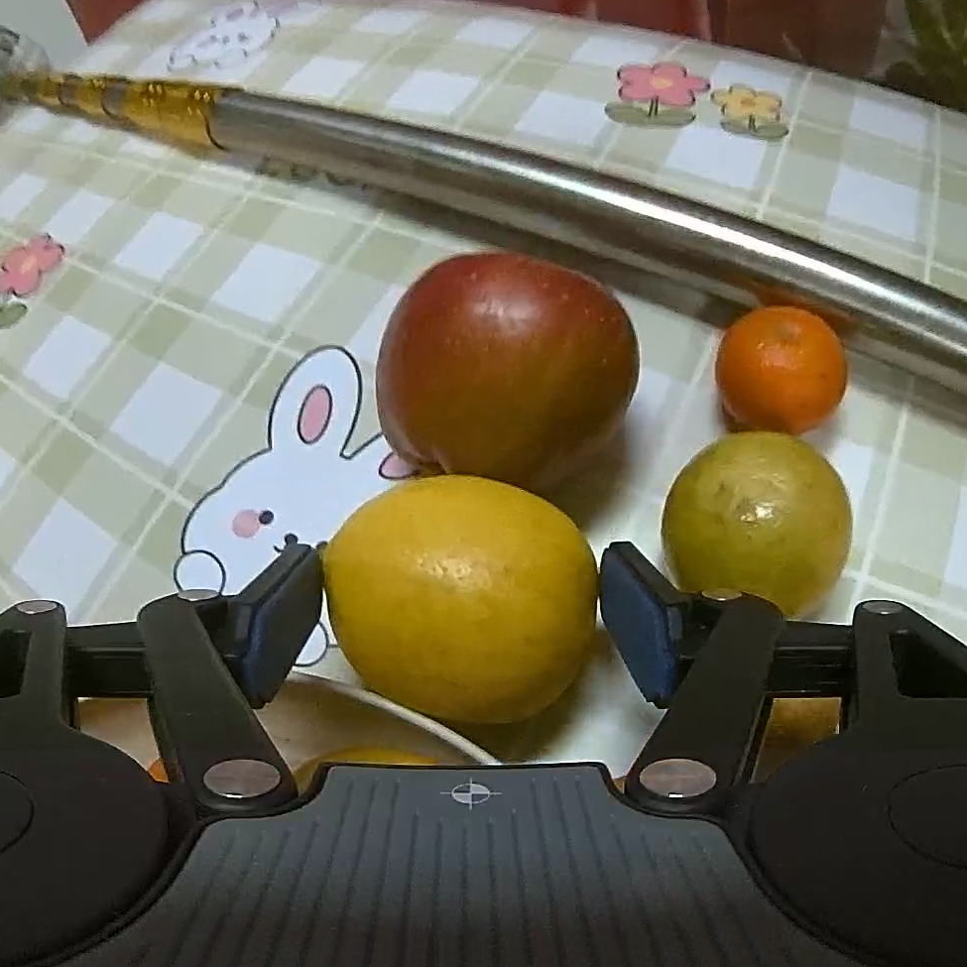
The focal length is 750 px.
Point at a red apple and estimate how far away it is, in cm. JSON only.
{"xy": [506, 370], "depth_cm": 16.8}
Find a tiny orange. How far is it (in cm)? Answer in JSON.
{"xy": [783, 370], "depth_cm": 18.4}
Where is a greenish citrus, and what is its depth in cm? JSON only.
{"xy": [759, 518], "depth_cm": 15.2}
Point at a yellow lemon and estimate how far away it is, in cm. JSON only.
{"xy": [460, 598], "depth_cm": 12.6}
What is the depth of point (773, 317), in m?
0.191
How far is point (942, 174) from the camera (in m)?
0.250
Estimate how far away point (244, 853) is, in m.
0.048
